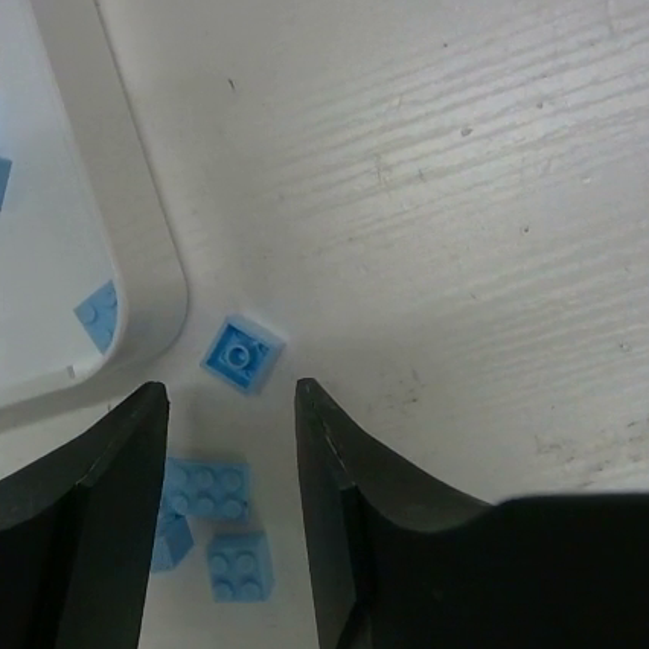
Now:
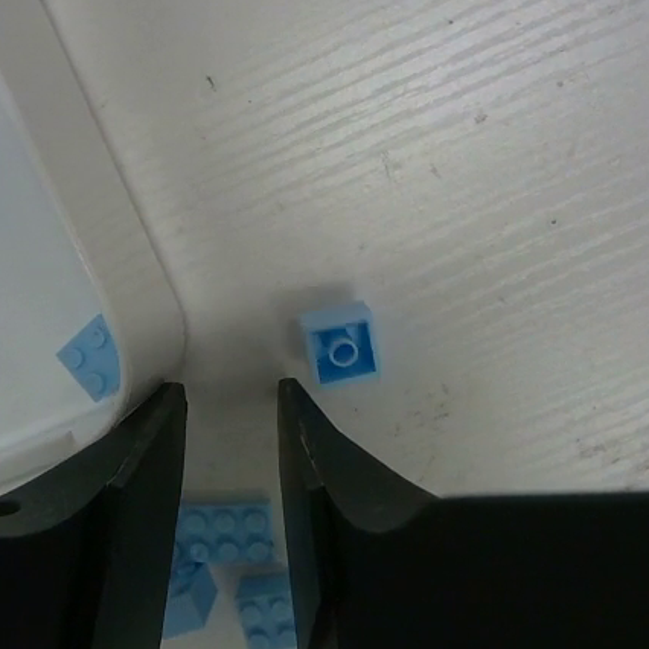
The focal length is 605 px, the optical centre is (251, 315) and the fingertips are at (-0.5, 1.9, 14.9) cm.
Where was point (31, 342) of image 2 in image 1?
[54, 298]
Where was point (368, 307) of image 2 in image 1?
[352, 294]
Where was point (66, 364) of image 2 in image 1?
[81, 319]
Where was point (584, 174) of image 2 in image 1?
[556, 188]
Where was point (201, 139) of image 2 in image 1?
[219, 133]
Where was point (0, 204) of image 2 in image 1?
[43, 178]
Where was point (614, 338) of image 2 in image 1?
[576, 343]
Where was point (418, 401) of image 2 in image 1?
[390, 385]
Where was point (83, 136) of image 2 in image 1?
[115, 122]
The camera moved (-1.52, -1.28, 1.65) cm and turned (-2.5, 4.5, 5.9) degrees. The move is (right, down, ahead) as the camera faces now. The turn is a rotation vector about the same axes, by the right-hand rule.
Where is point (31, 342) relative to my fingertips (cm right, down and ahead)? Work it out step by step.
In image 1: (54, 298)
Lens distortion: small
Without the rotation = (54, 298) rotated by (2.5, -4.5, -5.9) degrees = (-2, 294)
Parallax in y = 294 − 342 = -48 px
Pixels from centre = 294 − 315 = -21 px
Depth = (focal length × move down − pixels from centre × move ahead) / parallax = (605 × (-1.28) − (-21) × 1.65) / (-48) = (-774.4 − (-34.65)) / (-48) = -739.75 / (-48) = 15.4 cm
Right of the camera = (x − centre x) × depth / focal length = (31 − 251) × 15.4 / 605 = -5.6 cm
Down from the camera = (y − centre y) × depth / focal length = (342 − 315) × 15.4 / 605 = 0.7 cm
From the fingertips = (right, down, depth) − fingertips = (-5.6, 0.7, 15.4) − (-0.5, 1.9, 14.9) = (-5.1, -1.2, 0.5) cm
Is that point where the fingertips would close? no
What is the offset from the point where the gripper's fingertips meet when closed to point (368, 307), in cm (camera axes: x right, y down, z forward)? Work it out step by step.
In image 1: (352, 294)
Lens distortion: small
Without the rotation = (352, 294) rotated by (2.5, -4.5, -5.9) degrees = (300, 260)
Parallax in x = 300 − 368 = -68 px
Pixels from centre = 300 − 251 = 49 px
Depth = (focal length × move right − pixels from centre × move ahead) / parallax = (605 × (-1.52) − 49 × 1.65) / (-68) = (-919.6 − 80.85) / (-68) = -1000.45 / (-68) = 14.7 cm
Right of the camera = (x − centre x) × depth / focal length = (368 − 251) × 14.7 / 605 = 2.8 cm
Down from the camera = (y − centre y) × depth / focal length = (307 − 315) × 14.7 / 605 = -0.2 cm
From the fingertips = (right, down, depth) − fingertips = (2.8, -0.2, 14.7) − (-0.5, 1.9, 14.9) = (3.3, -2.1, -0.2) cm
Is that point where the fingertips would close? maybe
